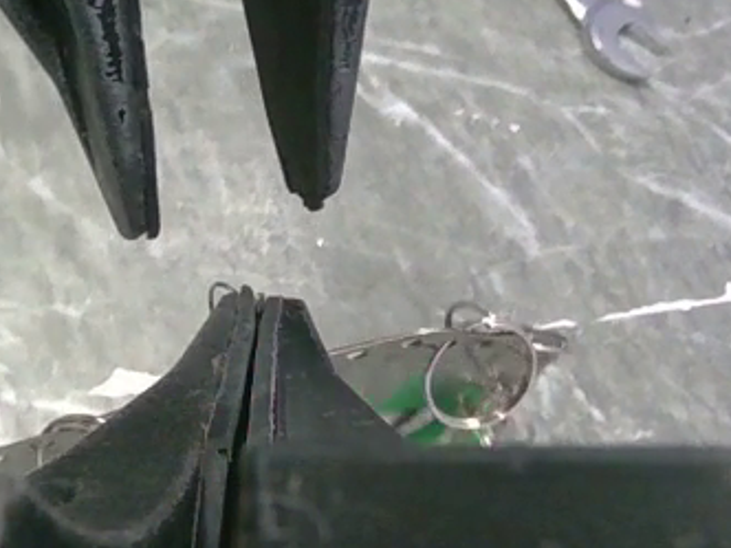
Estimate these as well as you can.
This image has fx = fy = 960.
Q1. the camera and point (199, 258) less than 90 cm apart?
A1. Yep.

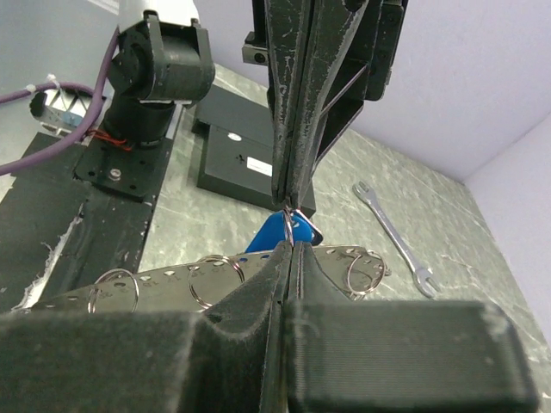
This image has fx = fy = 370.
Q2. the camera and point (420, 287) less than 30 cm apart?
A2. Nope.

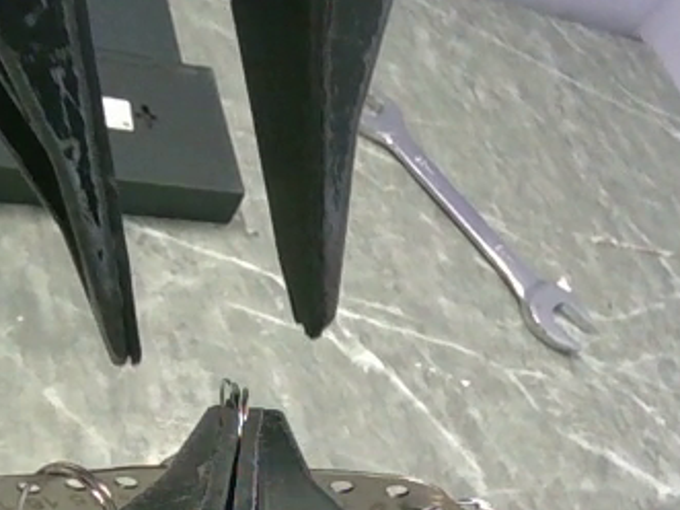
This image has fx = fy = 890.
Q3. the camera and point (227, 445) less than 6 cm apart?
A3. Nope.

